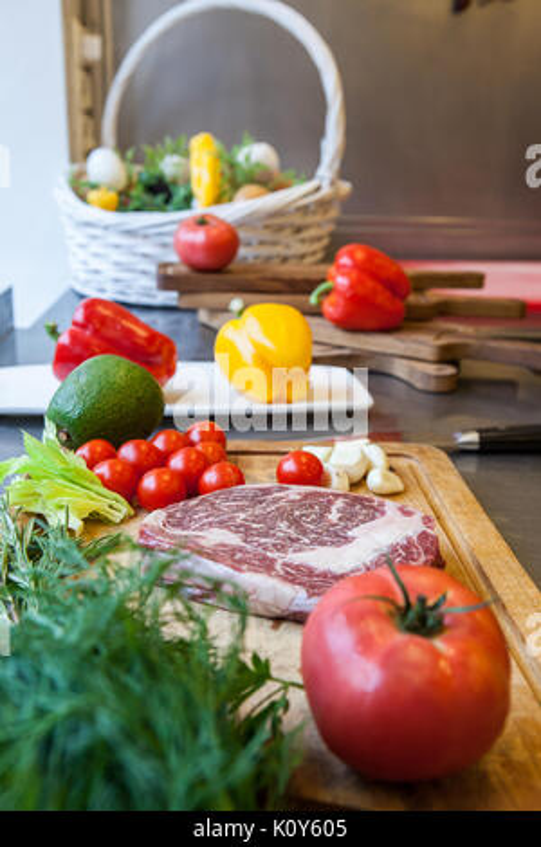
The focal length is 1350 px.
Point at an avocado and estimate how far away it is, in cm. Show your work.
Pixel: (107, 402)
Opposite edges: (47, 415), (161, 391)
Span in pixels = sqrt((161 - 47)**2 + (415 - 391)**2) = 116 px
Physical span ~ 8.3 cm
Depth = focal length * physical span / span in pixels = 1350 * 8.3 / 116 = 96.6 cm
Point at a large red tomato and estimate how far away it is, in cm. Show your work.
Pixel: (404, 674)
Opposite edges: (347, 579), (462, 766)
Span in pixels = sqrt((462 - 347)**2 + (766 - 579)**2) = 220 px
Physical span ~ 10.5 cm
Depth = focal length * physical span / span in pixels = 1350 * 10.5 / 220 = 64.4 cm
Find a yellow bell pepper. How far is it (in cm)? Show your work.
Pixel: (267, 354)
Opposite edges: (244, 312), (294, 400)
Span in pixels = sqrt((294 - 244)**2 + (400 - 312)**2) = 101 px
Physical span ~ 8.5 cm
Depth = focal length * physical span / span in pixels = 1350 * 8.5 / 101 = 113.6 cm
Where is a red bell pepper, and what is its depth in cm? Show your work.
Pixel: (112, 339)
Opposite edges: (47, 330), (175, 350)
Span in pixels = sqrt((175 - 47)**2 + (350 - 330)**2) = 130 px
Physical span ~ 10.6 cm
Depth = focal length * physical span / span in pixels = 1350 * 10.6 / 130 = 110.1 cm
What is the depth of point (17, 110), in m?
1.653
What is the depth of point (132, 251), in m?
1.419
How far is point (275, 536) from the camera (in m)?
0.818
